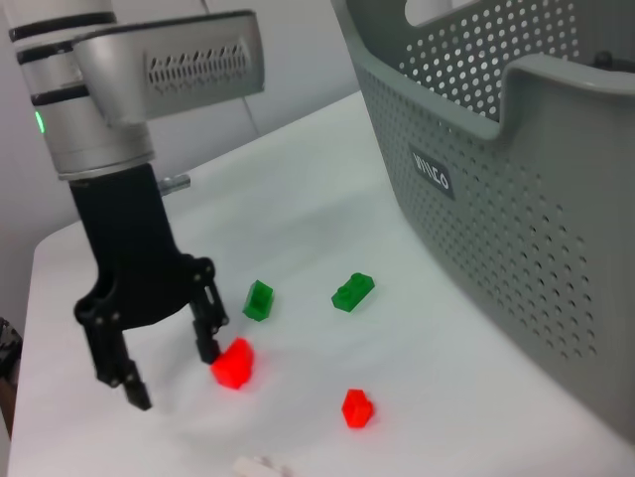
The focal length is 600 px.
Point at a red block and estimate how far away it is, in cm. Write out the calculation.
Position in the image: (232, 367)
Opposite edges: (219, 383), (251, 350)
Size in the image = sqrt((251 - 219)**2 + (383 - 350)**2) = 46 px
Real size ~ 3.1 cm
Distance = focal length * real size / size in the image = 600 * 3.1 / 46 = 40.4 cm
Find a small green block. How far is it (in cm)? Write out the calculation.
Position in the image: (358, 287)
Opposite edges: (337, 307), (368, 276)
Size in the image = sqrt((368 - 337)**2 + (307 - 276)**2) = 44 px
Real size ~ 3.3 cm
Distance = focal length * real size / size in the image = 600 * 3.3 / 44 = 45.0 cm
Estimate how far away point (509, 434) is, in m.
0.320
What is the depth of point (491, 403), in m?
0.339
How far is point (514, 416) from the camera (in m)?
0.327
